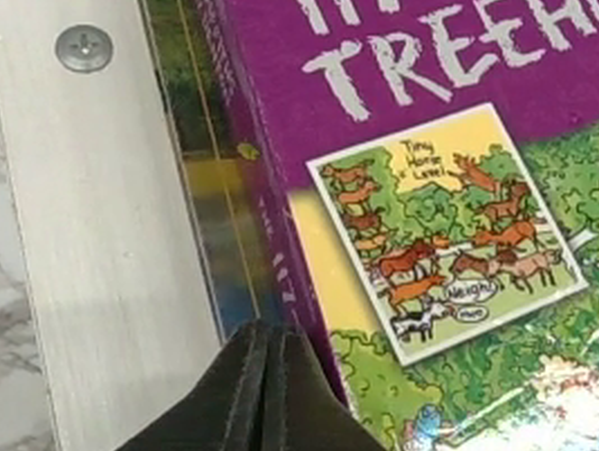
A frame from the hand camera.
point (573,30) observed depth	17.2 cm.
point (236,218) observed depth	17.0 cm.
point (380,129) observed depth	15.9 cm.
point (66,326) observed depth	17.0 cm.
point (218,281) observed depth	16.6 cm.
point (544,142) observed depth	16.3 cm.
